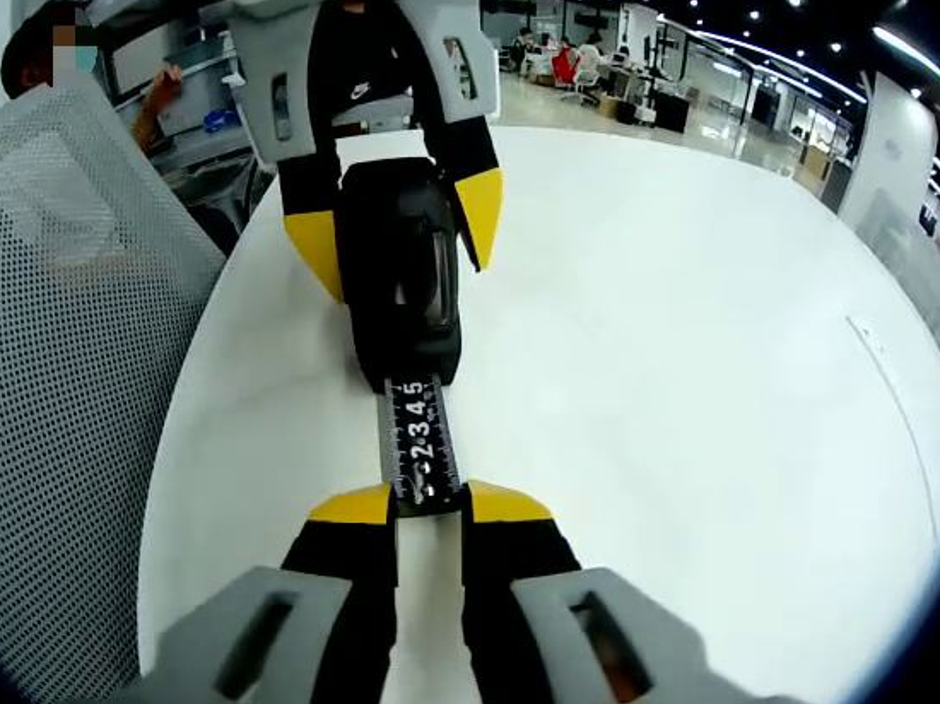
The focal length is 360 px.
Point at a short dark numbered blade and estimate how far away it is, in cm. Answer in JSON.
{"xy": [424, 467], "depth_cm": 11.8}
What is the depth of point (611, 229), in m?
0.266
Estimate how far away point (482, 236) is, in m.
0.158
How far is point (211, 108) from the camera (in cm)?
88.0
